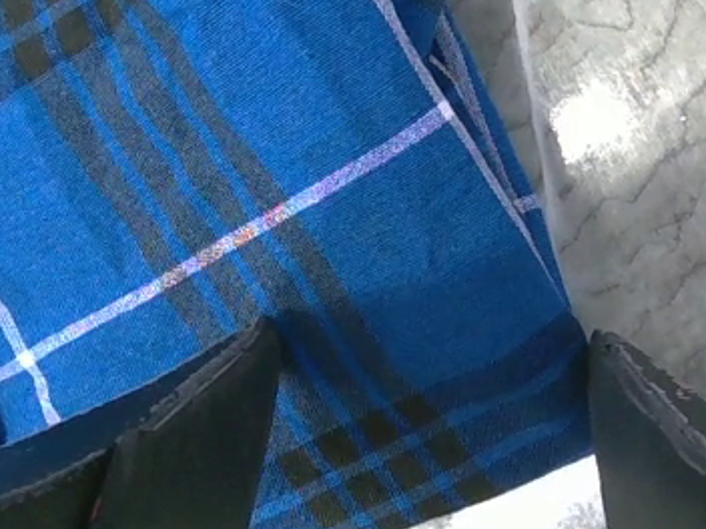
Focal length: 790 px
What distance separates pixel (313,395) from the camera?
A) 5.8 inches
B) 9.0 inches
A)

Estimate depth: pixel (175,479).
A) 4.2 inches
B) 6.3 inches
A)

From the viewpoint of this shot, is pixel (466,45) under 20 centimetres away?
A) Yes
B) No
A)

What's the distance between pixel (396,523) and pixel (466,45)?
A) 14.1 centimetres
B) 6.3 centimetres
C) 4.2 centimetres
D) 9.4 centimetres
D)

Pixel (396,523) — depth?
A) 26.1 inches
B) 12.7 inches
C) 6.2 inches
C)

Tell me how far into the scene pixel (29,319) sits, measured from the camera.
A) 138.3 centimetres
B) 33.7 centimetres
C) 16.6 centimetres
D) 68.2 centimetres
C)

